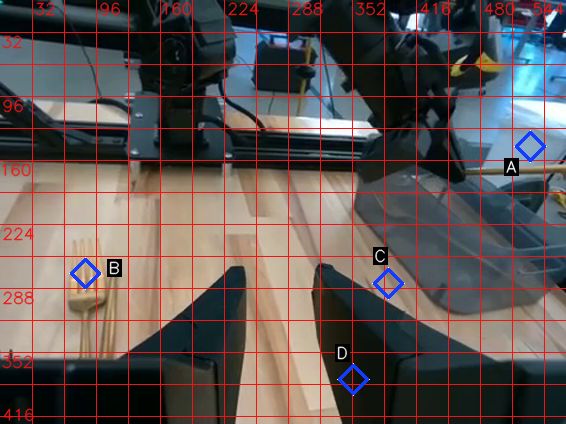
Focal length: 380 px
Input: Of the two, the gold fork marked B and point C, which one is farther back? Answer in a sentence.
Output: Out of the gold fork marked B and point C, the one further from the camera is point C.
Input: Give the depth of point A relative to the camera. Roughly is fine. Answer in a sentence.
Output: Looking through the camera, point A is about 75 inches away.
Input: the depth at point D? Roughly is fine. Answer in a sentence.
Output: Seen from the camera, point D lies at a depth of 3 inches.
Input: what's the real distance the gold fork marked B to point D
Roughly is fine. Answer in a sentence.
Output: Between the gold fork marked B and point D, the distance is 10 inches.
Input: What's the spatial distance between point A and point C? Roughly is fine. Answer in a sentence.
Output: The straight-line distance between point A and point C is 75 inches.
